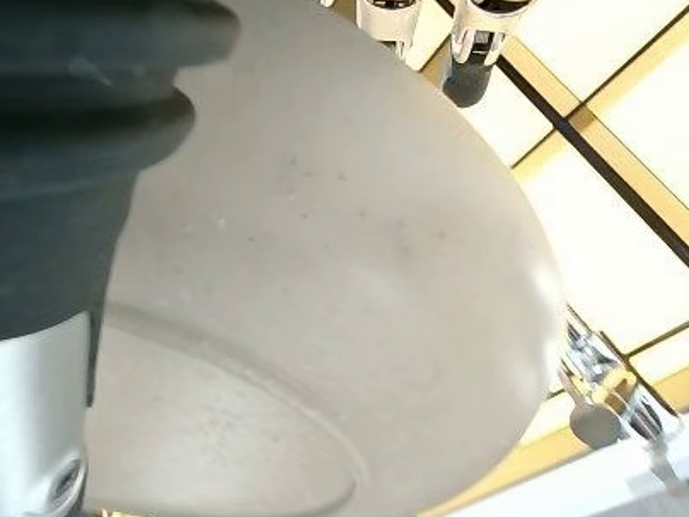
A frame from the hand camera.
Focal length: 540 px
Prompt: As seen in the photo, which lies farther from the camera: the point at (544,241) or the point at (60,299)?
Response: point at (544,241)

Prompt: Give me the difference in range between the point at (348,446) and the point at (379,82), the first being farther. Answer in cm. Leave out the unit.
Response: 3.4

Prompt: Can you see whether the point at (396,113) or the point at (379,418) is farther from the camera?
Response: point at (379,418)

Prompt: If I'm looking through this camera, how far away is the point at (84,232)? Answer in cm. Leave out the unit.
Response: 5.8

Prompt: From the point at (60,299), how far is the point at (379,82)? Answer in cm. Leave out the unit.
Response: 5.4

